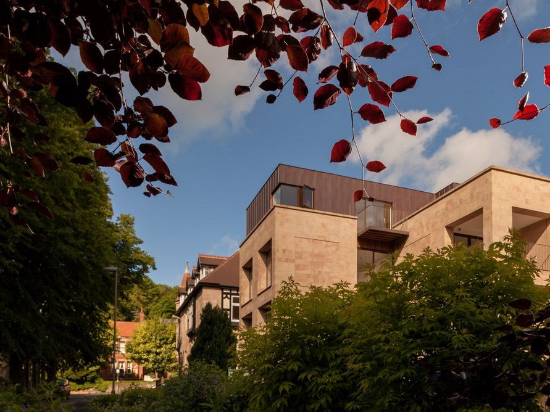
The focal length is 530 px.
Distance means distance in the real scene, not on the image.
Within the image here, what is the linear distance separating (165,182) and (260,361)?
851 centimetres

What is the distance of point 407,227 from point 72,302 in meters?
14.0

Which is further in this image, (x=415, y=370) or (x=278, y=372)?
(x=278, y=372)

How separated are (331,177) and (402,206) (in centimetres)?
501

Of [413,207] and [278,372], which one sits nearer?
[278,372]

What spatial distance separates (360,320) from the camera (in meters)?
9.15

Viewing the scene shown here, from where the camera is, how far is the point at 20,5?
6.91ft

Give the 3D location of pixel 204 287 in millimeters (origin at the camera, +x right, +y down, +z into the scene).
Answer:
(-5144, 5981, 38778)

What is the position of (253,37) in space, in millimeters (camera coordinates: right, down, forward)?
(-82, -639, 2016)

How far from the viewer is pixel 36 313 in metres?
17.7

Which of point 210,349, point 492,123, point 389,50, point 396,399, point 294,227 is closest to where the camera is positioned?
point 389,50

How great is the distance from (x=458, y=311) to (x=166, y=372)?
60.8 meters

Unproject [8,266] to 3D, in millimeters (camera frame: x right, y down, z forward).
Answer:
(-7804, 1780, 15519)

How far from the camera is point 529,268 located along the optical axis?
27.5 ft

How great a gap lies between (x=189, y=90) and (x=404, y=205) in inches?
1093

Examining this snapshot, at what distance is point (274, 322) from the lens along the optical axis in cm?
1115

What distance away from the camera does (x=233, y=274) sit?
40404mm

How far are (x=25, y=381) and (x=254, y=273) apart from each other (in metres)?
10.4

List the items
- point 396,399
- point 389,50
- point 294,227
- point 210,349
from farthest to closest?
1. point 210,349
2. point 294,227
3. point 396,399
4. point 389,50

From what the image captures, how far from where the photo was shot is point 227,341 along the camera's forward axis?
2840cm

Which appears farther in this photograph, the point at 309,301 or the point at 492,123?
the point at 309,301

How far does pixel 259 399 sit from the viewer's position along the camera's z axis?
33.0 ft

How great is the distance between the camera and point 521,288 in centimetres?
809
